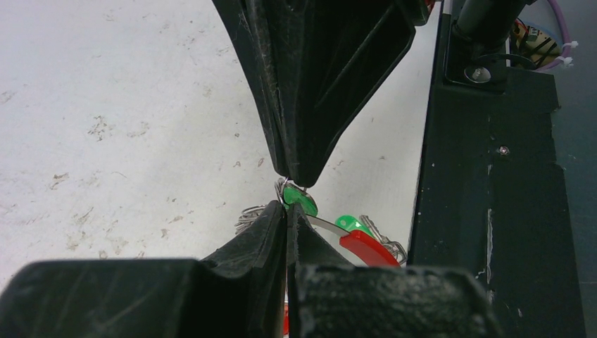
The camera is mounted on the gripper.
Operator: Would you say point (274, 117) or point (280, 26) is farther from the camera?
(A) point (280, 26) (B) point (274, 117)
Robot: (B) point (274, 117)
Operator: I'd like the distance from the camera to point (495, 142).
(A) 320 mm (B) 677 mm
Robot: (A) 320 mm
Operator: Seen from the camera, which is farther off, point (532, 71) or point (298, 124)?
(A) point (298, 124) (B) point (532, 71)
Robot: (B) point (532, 71)
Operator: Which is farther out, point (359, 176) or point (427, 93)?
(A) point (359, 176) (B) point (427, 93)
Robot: (B) point (427, 93)
